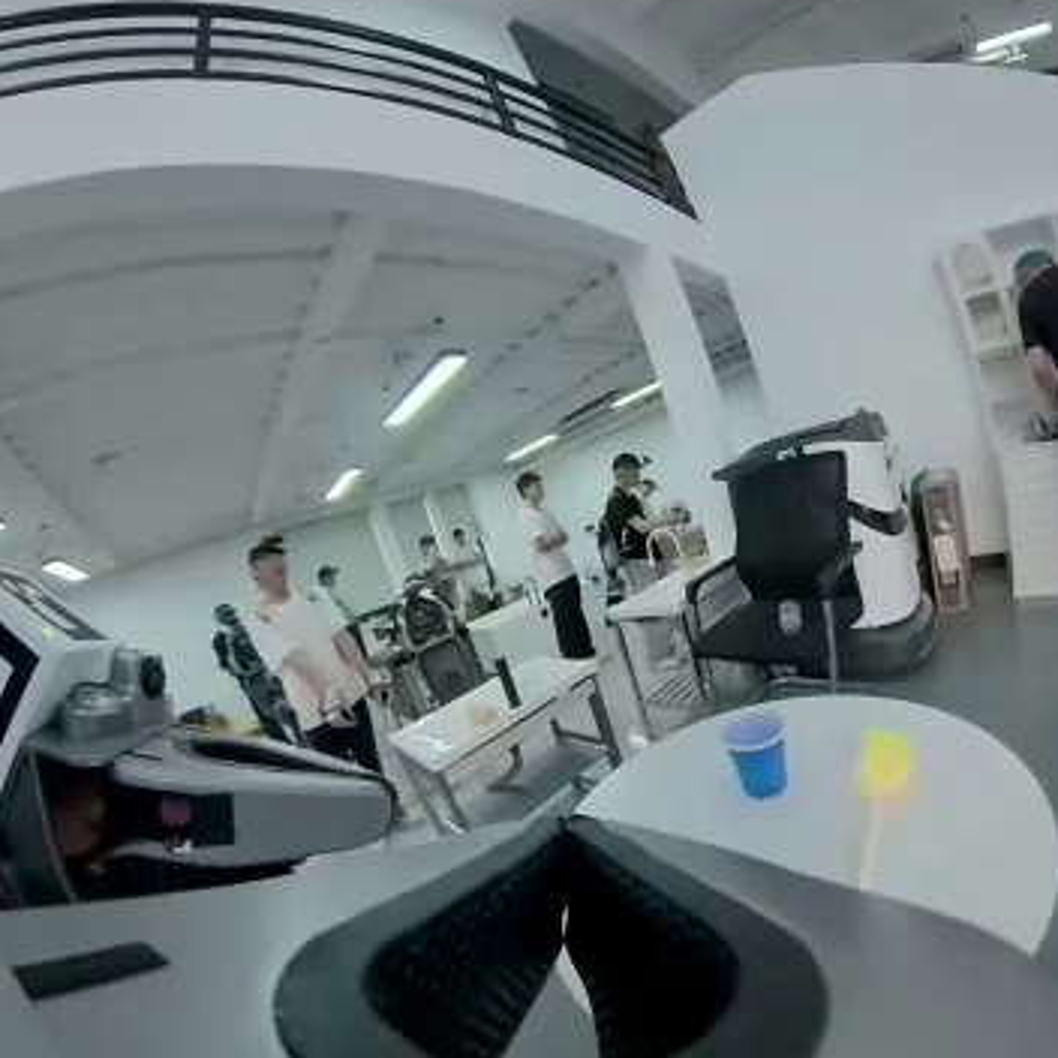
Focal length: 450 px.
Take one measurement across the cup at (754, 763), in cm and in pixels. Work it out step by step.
Physical span ≈ 9.5 cm
Edges: (754, 710), (754, 798)
Span in pixels = 798 − 710 = 88 px
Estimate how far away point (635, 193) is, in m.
2.125
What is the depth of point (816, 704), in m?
0.576
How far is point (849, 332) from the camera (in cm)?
228.1
